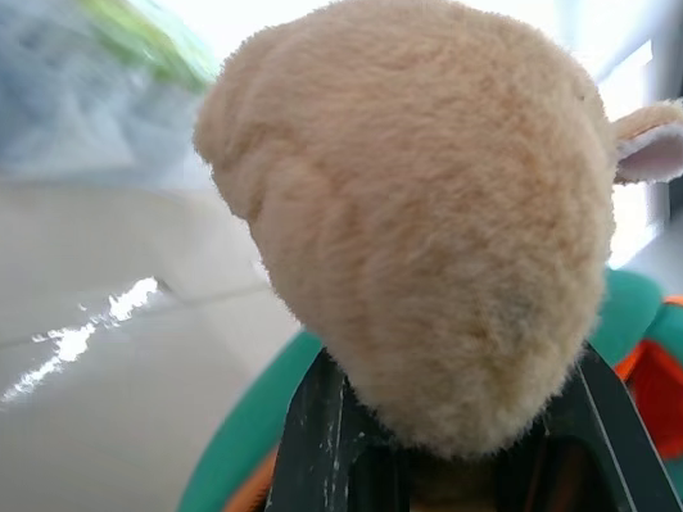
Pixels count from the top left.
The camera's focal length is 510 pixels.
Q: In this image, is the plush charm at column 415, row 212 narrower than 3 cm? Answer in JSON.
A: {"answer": false}
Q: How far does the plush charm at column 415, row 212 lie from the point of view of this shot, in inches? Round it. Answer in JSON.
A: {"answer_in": 2}
